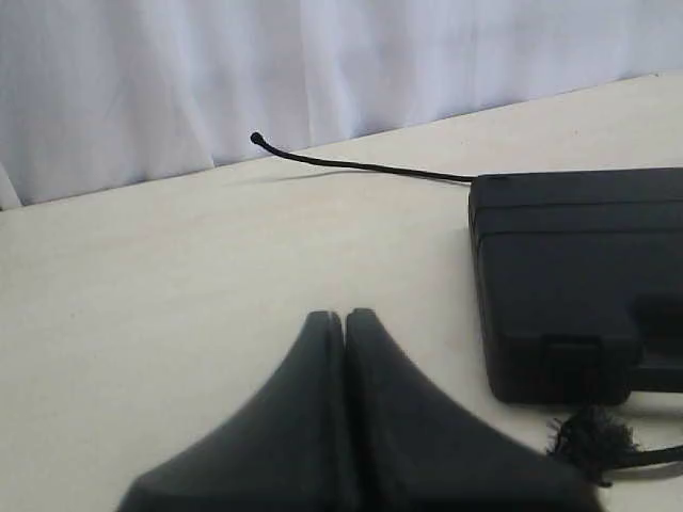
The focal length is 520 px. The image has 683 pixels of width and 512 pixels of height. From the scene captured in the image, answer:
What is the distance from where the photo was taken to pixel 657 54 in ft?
2.706

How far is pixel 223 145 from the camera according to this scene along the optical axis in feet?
2.141

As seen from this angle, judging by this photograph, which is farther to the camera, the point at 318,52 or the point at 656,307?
the point at 318,52

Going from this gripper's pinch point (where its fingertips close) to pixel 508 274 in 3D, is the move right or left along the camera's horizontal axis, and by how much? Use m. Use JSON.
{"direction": "right", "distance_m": 0.108}

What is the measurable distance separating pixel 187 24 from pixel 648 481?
1.833ft

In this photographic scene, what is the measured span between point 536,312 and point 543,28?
0.552 metres

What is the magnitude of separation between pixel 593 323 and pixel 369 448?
276 mm

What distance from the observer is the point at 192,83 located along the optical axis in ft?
1.966

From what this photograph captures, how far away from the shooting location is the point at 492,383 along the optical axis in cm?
33.0

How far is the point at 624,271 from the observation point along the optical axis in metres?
0.334

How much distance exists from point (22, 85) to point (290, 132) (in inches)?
11.55

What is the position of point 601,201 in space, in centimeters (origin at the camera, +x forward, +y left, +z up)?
(40.2, -19.9, 2.4)

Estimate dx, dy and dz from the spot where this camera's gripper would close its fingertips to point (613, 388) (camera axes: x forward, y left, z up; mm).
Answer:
(187, -156, -59)

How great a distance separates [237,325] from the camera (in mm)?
415

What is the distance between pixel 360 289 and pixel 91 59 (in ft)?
1.229

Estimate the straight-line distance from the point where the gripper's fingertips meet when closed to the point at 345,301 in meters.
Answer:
0.309

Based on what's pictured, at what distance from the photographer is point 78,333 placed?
1.395 ft

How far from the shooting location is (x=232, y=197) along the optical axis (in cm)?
59.9

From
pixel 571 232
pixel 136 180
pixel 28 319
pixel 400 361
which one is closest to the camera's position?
pixel 400 361

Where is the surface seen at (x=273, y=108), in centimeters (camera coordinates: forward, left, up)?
(64.8, 8.1, 15.3)

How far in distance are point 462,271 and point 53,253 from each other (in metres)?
0.398

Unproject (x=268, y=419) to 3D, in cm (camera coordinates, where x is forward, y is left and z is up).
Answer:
(7.2, 1.0, -2.6)

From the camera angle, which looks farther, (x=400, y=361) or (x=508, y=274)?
(x=508, y=274)

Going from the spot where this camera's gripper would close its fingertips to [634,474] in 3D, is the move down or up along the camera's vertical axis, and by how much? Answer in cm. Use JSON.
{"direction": "down", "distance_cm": 9.8}

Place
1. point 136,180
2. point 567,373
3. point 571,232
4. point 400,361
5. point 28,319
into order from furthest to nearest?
point 136,180
point 28,319
point 571,232
point 567,373
point 400,361

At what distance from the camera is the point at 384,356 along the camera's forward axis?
0.299ft

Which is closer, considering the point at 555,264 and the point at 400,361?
the point at 400,361
